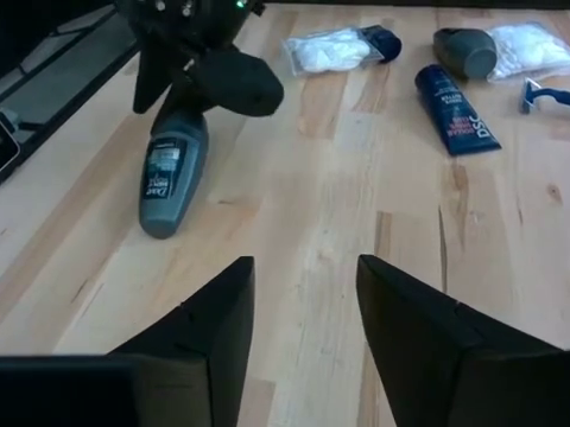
Which half, bottom or top, does the blue tube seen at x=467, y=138 occupy after the frame is given a three-quarter turn clockwise?
top
When the gripper slides sideways to push the blue tube, which side of the gripper leads, right or left, from the camera's view?
right
